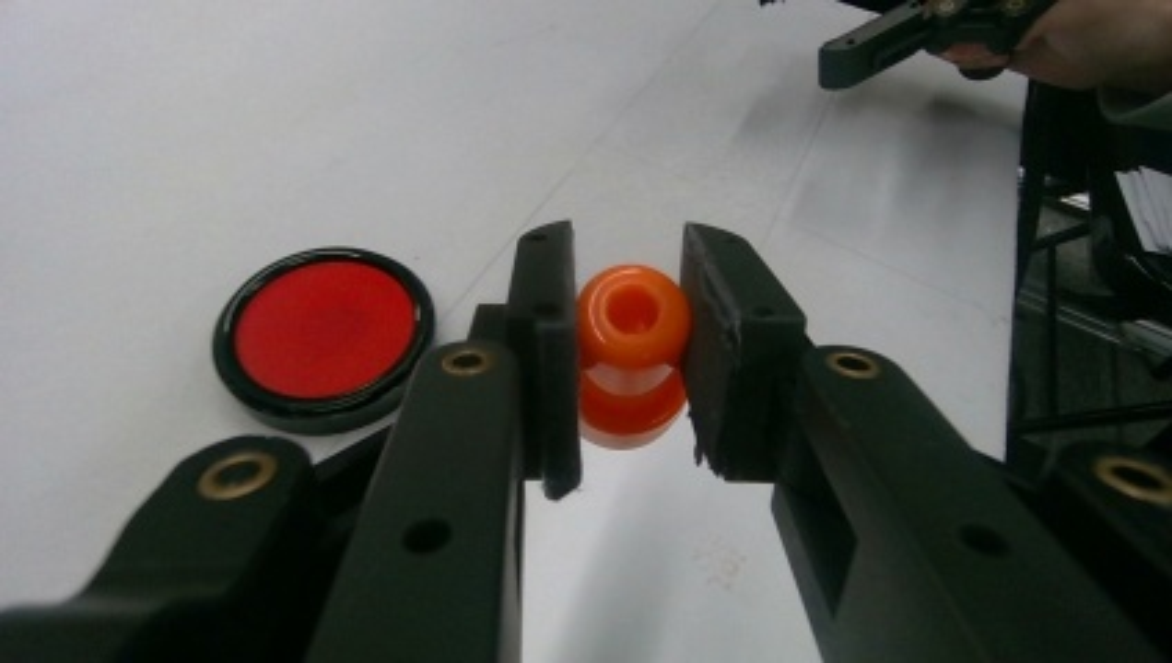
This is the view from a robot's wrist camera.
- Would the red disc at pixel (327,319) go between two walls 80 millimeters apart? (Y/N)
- Y
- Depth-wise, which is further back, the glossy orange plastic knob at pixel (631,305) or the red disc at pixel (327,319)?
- It's the red disc.
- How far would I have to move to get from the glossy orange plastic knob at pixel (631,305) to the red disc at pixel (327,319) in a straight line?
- Best guess: 131 millimeters.
